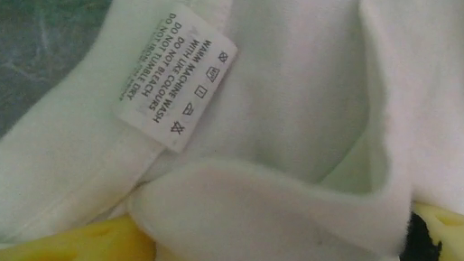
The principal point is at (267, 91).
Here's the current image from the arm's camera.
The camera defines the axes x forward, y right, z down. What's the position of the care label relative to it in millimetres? (87, -23, -3)
